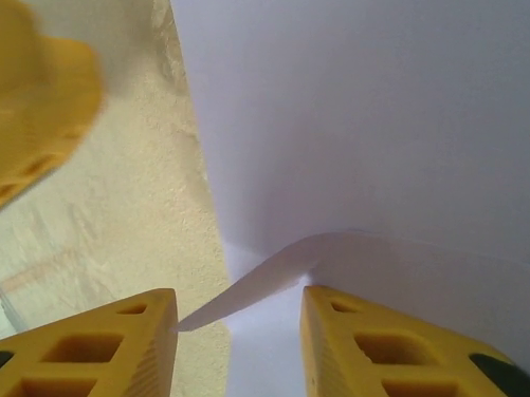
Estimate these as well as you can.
the paper seen at [381, 53] lateral side: right
the paper seen at [381, 53] camera range (centimetres): 6.3
